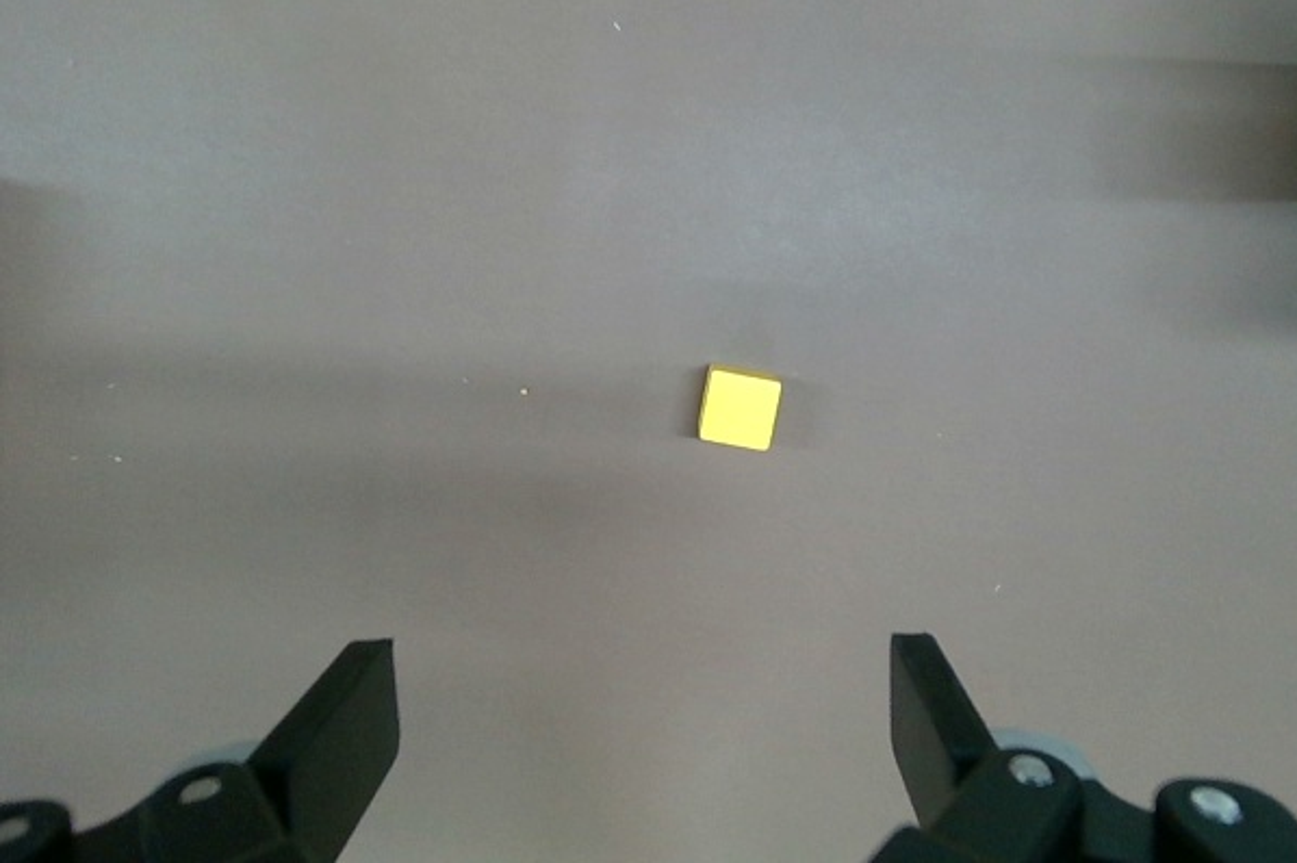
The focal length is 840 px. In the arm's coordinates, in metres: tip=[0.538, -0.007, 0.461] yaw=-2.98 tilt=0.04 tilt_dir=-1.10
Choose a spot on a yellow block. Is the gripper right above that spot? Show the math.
Yellow block: pixel (740, 397)
Spot straight below the gripper: (687, 377)
Error right in the image ≈ 0.037 m
Error up in the image ≈ -0.009 m
Image right, in the arm's axes = (cos(yaw), sin(yaw)) = (cos(-2.98), sin(-2.98)) = (-0.987, -0.161)
Image up, in the arm's axes = (-sin(yaw), cos(yaw)) = (0.161, -0.987)
Move = error right × image right + error up × image up = 0.037 × (-0.987, -0.161) + (-0.009) × (0.161, -0.987) = (-0.038, 0.003) m
New position = tip + move = (0.538, -0.007) + (-0.038, 0.003) = (0.500, -0.004) m
Length of the move = √((-0.038)² + 0.003²) = 0.038 m
Lined up (within 0.02 m)? 0.038 ≥ 0.02, so no
